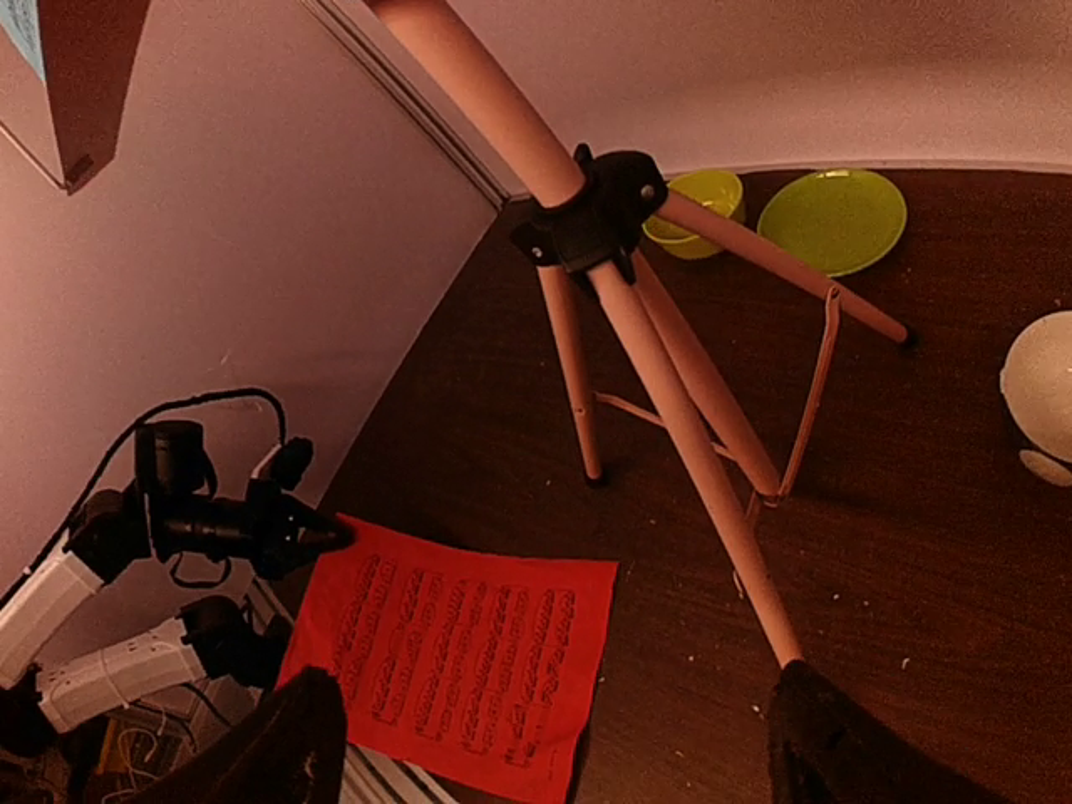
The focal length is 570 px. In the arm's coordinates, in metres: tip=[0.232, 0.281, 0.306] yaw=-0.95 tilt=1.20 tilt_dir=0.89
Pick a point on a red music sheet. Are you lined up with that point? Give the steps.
Red music sheet: pixel (463, 654)
Where the gripper would land if lowered vertically: (822, 741)
Gap right in the picture ≈ -0.290 m
Gap up in the picture ≈ 0.113 m
Picture right, in the arm's axes = (cos(yaw), sin(yaw)) = (cos(-0.95), sin(-0.95)) = (0.582, -0.813)
Picture up, in the arm's axes = (-sin(yaw), cos(yaw)) = (0.813, 0.582)
Move = gap right × picture right + gap up × picture up = -0.290 × (0.582, -0.813) + 0.113 × (0.813, 0.582) = (-0.077, 0.302) m
New position = tip + move = (0.232, 0.281) + (-0.077, 0.302) = (0.155, 0.583) m
Distance to move = √((-0.077)² + 0.302²) = 0.312 m
Lined up (within 0.02 m)? 0.312 ≥ 0.02, so no
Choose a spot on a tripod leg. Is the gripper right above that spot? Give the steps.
Tripod leg: pixel (731, 431)
Where the gripper would land if lowered vertically: (822, 741)
Gap right in the picture ≈ 0.006 m (as if seen from straight overhead; perspective puts the point's pixel left of the landing spot)
Gap up in the picture ≈ 0.159 m
Picture right, in the arm's axes = (cos(yaw), sin(yaw)) = (cos(-0.95), sin(-0.95)) = (0.582, -0.813)
Picture up, in the arm's axes = (-sin(yaw), cos(yaw)) = (0.813, 0.582)
Move = gap right × picture right + gap up × picture up = 0.006 × (0.582, -0.813) + 0.159 × (0.813, 0.582) = (0.133, 0.088) m
New position = tip + move = (0.232, 0.281) + (0.133, 0.088) = (0.365, 0.369) m
Distance to move = √(0.133² + 0.088²) = 0.159 m
Lined up (within 0.02 m)? 0.159 ≥ 0.02, so no
